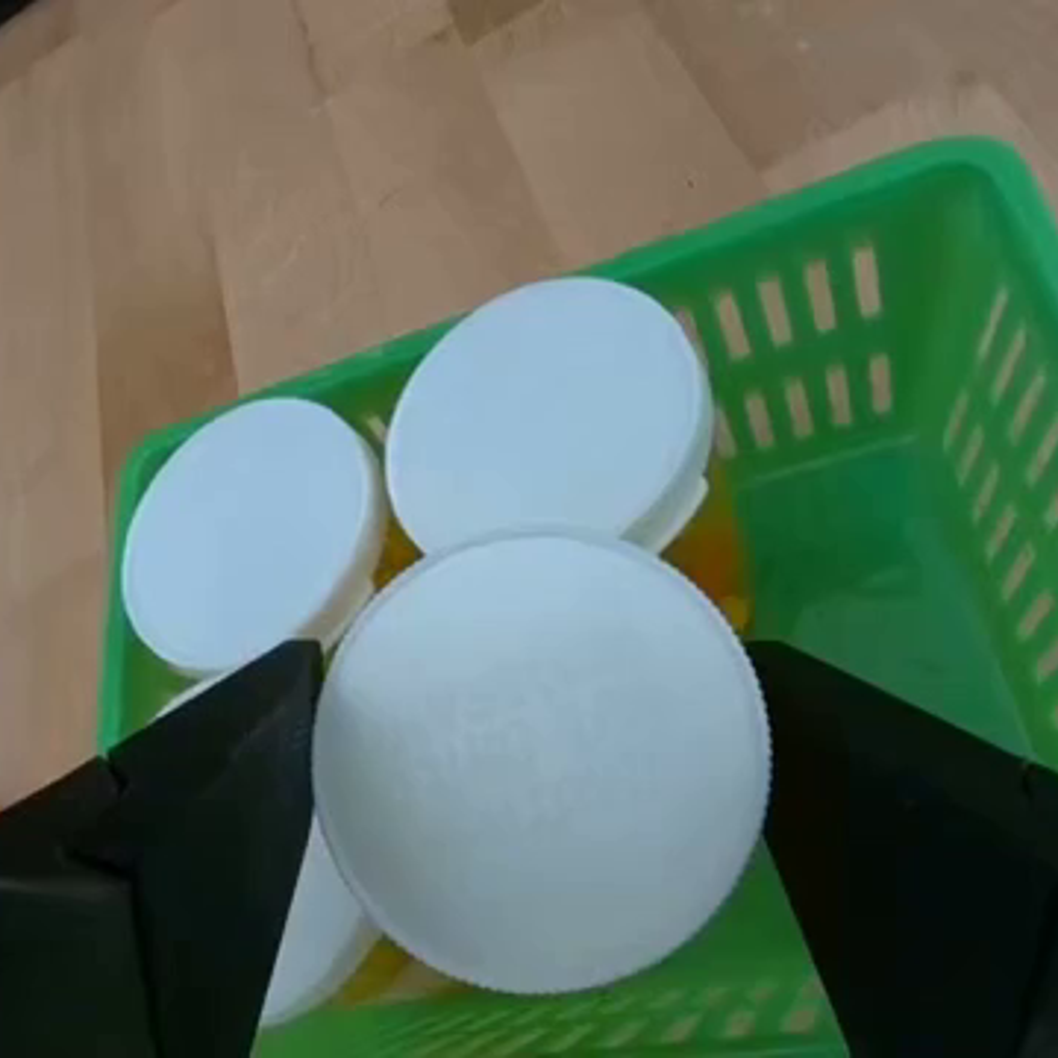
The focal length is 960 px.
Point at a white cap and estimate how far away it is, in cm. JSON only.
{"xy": [548, 745], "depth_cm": 8.9}
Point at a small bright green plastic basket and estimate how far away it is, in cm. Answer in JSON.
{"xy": [997, 568], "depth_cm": 15.1}
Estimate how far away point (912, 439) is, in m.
0.171
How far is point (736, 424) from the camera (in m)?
0.172
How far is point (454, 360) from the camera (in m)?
0.136
